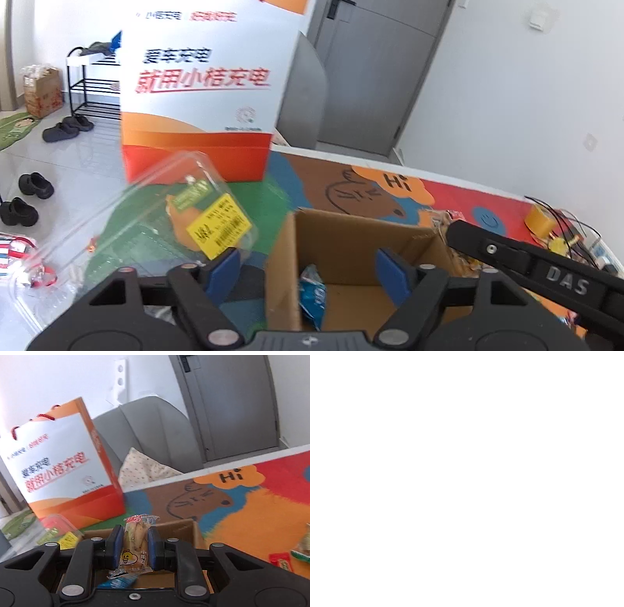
[INFO] real distance the spot at (172, 366) to the cardboard box at pixel (181, 529): 67.7 inches
[INFO] farther from viewpoint the cardboard box at pixel (181, 529) vs the spot at (93, 558): the cardboard box at pixel (181, 529)
[INFO] the spot at (172, 366) camera distance: 63.3 inches
[INFO] distance the spot at (160, 414) to the spot at (286, 462): 24.3 inches
[INFO] more remote of the spot at (286, 462) and the spot at (77, 365): the spot at (77, 365)
